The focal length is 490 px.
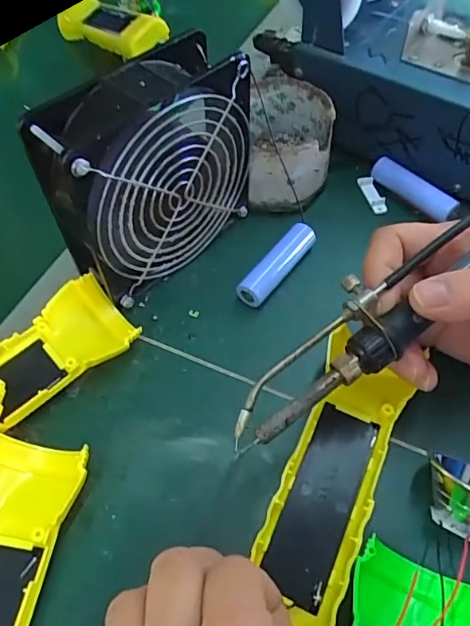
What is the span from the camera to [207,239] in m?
0.324

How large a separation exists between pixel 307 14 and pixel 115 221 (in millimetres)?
206

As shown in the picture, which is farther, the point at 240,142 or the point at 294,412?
the point at 240,142

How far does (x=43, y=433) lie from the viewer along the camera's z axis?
0.266m

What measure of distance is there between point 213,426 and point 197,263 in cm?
11.3

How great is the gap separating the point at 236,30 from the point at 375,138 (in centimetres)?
41.8

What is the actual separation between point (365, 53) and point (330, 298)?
17.2 centimetres

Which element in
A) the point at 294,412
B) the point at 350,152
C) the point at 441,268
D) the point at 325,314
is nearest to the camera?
the point at 294,412

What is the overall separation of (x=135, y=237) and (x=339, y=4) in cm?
20.0

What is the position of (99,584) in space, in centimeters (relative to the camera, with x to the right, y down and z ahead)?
(-6.2, 12.5, 22.6)

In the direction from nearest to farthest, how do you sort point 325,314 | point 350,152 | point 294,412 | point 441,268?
point 294,412, point 441,268, point 325,314, point 350,152

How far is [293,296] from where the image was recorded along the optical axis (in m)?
0.318

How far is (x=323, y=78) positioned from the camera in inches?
13.72

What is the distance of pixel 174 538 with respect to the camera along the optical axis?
24.2cm

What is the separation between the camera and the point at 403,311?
22.0 centimetres

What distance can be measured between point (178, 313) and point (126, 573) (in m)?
0.144

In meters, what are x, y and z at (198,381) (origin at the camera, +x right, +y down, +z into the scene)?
(-0.021, 0.039, 0.280)

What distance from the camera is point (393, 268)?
0.229m

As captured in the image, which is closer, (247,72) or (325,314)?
(247,72)

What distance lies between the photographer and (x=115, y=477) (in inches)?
9.96

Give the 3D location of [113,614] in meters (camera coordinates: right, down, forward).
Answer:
(-0.043, 0.107, 0.175)

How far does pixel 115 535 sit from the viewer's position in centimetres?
23.8

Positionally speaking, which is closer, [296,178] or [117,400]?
[117,400]
